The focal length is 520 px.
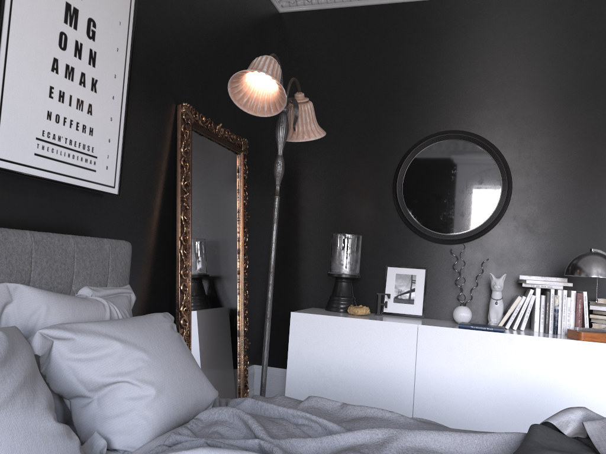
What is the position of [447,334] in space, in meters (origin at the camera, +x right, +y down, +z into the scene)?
(0.98, 0.66, 3.54)

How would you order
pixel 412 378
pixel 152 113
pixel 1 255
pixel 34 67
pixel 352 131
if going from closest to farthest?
pixel 1 255
pixel 34 67
pixel 152 113
pixel 412 378
pixel 352 131

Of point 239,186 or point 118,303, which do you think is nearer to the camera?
point 118,303

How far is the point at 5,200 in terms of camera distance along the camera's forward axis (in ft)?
6.88

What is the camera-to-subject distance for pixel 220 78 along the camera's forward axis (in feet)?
12.4

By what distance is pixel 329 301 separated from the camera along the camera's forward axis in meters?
4.23

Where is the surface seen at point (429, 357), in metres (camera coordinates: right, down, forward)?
(0.86, 0.82, 3.56)

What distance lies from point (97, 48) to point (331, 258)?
7.77ft

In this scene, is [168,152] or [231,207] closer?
[168,152]

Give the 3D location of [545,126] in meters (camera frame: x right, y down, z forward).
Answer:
(1.87, -0.86, 4.05)

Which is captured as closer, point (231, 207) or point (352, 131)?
point (231, 207)

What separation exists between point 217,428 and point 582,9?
4.12 m

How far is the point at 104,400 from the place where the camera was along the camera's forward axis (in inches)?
68.4

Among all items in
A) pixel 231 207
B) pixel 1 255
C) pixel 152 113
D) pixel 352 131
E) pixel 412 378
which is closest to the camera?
pixel 1 255

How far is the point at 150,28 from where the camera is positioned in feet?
9.67

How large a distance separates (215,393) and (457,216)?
8.85 ft

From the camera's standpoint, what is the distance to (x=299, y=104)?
11.2 ft

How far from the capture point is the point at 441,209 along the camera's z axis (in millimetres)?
4214

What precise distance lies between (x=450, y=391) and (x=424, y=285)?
0.94 meters

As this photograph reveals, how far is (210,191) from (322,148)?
4.46 ft

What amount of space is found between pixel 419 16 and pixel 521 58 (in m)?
0.90

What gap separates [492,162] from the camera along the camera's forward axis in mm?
4123

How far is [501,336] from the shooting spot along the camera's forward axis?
11.3 ft
